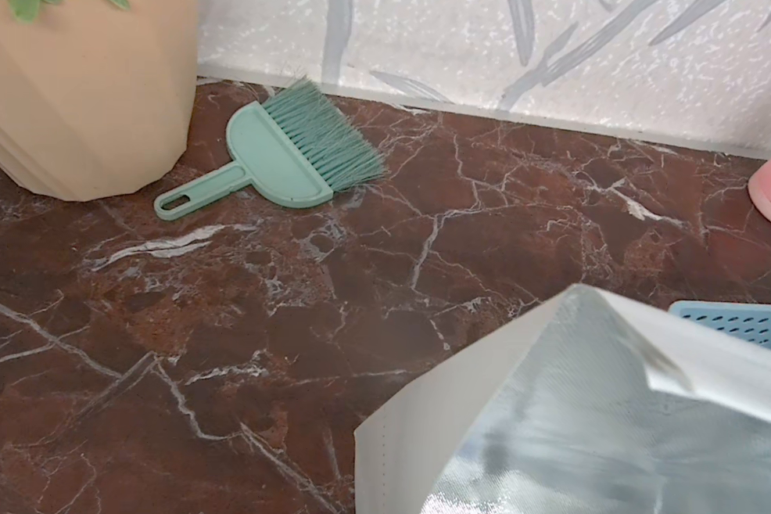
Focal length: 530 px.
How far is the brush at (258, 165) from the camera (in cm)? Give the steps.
Physical size ≈ 18.9 cm
Endpoints: (157, 214), (349, 123)
Size in pixels = √((349 − 157)² + (214 − 123)²) = 212 px
Depth = focal length × physical size ÷ size in pixels = 530 × 18.9 ÷ 212 = 47.2 cm
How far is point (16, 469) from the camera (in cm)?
31.6
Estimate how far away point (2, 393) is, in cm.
33.6
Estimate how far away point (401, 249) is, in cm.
46.5
